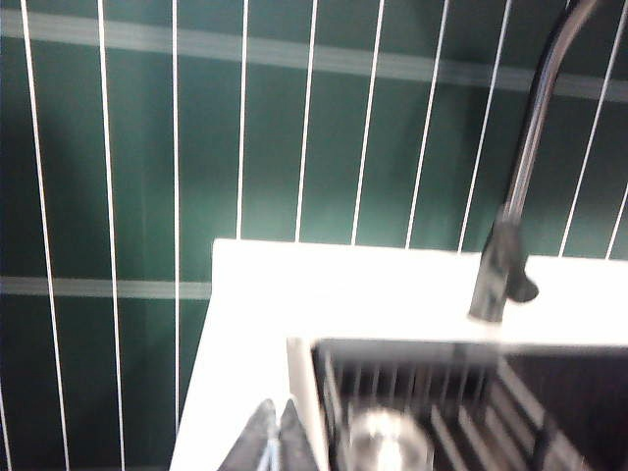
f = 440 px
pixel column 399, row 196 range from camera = 60.1 centimetres
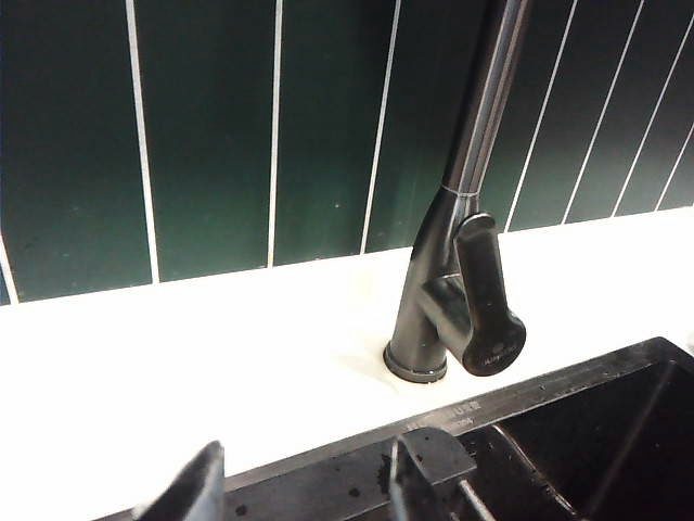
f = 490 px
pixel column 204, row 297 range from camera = 34.9 centimetres
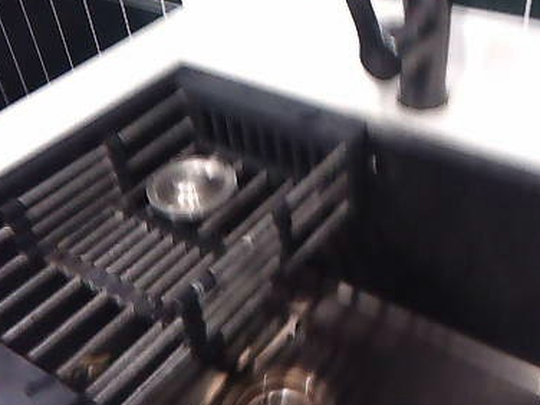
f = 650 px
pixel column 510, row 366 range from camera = 60.3 centimetres
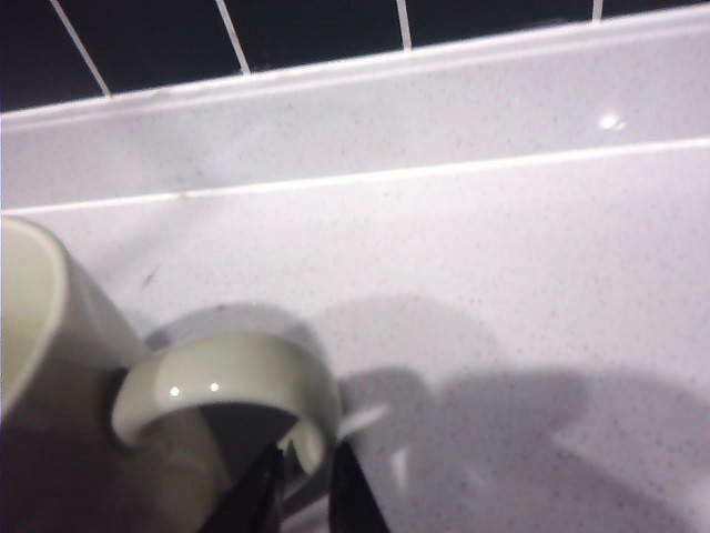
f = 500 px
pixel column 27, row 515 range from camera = 7.8 centimetres
